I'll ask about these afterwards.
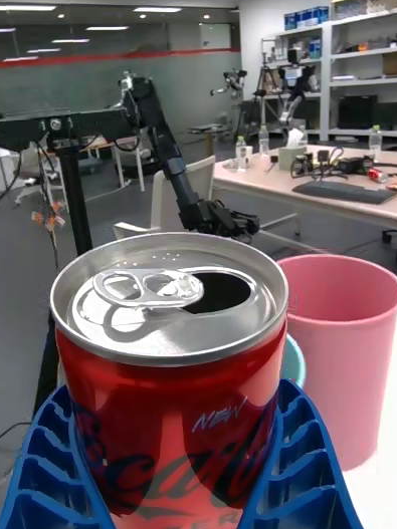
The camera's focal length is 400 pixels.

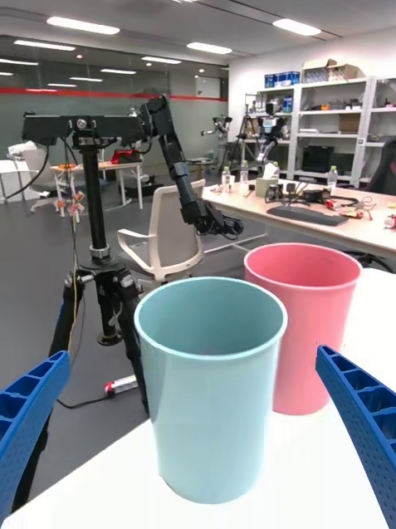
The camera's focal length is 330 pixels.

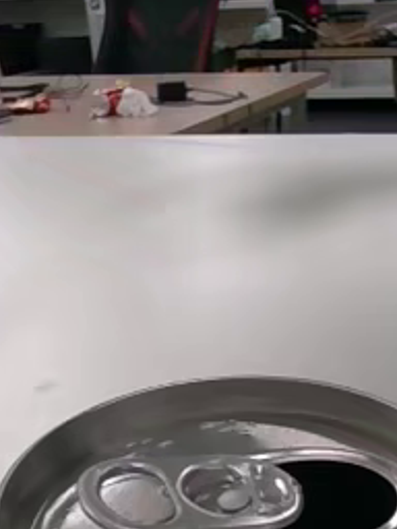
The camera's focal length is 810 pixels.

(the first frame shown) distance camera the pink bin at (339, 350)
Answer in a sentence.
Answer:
It's roughly 0.41 m from the lens.
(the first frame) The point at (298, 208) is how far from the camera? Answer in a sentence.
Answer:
It's roughly 4.00 m from the lens.
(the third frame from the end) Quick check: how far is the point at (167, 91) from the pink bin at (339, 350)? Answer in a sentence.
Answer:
My estimate is 7.45 m.
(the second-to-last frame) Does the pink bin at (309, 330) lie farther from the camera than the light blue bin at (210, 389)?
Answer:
Yes.
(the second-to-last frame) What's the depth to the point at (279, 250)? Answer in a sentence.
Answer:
The camera is 0.54 m from the point at (279, 250).
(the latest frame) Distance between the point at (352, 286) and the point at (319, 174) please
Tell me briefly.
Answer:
Looks like 0.28 m.
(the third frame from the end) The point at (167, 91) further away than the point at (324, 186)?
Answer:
Yes.
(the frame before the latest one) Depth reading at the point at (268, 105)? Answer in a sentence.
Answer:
It's roughly 5.53 m from the lens.
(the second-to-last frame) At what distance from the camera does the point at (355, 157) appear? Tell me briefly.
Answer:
About 6.29 m.
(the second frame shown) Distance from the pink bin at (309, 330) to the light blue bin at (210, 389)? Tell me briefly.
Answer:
0.19 m
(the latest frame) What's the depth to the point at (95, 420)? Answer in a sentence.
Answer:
I'd estimate 0.12 m.
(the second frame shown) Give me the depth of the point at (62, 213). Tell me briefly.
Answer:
Around 4.98 m.
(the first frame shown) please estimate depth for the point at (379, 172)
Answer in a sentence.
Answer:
The depth is 1.96 m.
